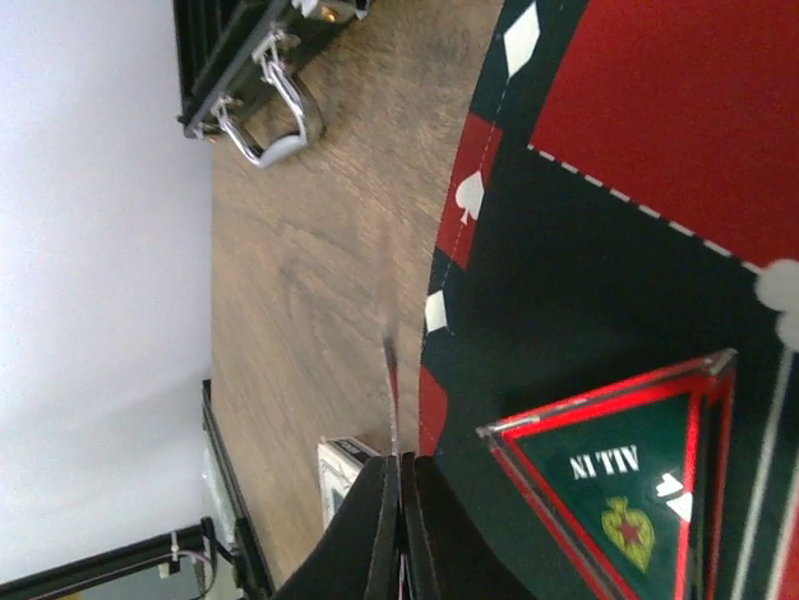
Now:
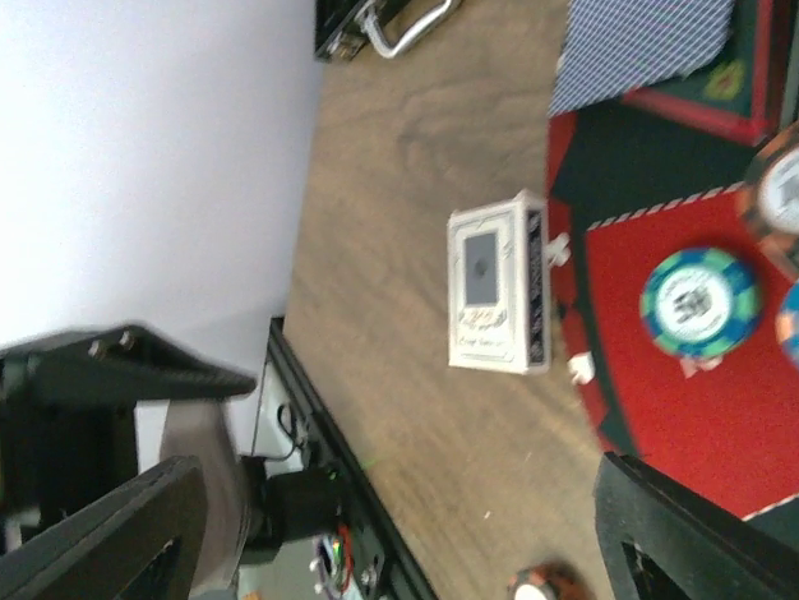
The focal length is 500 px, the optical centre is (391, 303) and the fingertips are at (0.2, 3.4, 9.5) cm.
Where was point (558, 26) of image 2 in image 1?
[424, 244]
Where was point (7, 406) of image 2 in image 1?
out of view
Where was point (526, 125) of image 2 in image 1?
[396, 361]
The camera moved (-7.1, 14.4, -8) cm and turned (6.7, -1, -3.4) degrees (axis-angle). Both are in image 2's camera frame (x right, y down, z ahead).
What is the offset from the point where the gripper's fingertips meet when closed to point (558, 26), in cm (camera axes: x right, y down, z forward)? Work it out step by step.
Same point in image 1: (424, 244)
Lens distortion: small
Without the rotation = (424, 244) rotated by (-6.7, 1, 3.4) degrees = (434, 305)
Parallax in y = 305 - 26 = 279 px
Pixels from centre = 305 - 303 = 2 px
Depth = (focal length * move down - pixels from centre * move ahead) / parallax = (500 * 14.4 - 2 * (-8)) / 279 = (7200 - (-16)) / 279 = 7216 / 279 = 25.9 cm
Right of the camera ≈ 8.7 cm
Down from the camera ≈ -14.6 cm
Offset = (right, down, depth) - fingertips = (8.7, -14.6, 25.9) - (0.2, 3.4, 9.5) = (8.5, -18.0, 16.4) cm
Would closing now pinch that exact spot? no
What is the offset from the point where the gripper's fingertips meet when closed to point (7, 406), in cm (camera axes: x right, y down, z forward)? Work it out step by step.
Same point in image 1: out of view, so can't triangulate
Depth by eye ≈ 18.7 cm
Right of the camera ≈ -14.6 cm
Down from the camera ≈ 3.9 cm
Offset = (right, down, depth) - fingertips = (-14.6, 3.9, 18.7) - (0.2, 3.4, 9.5) = (-14.8, 0.5, 9.2) cm
Would closing now pinch that exact spot? no
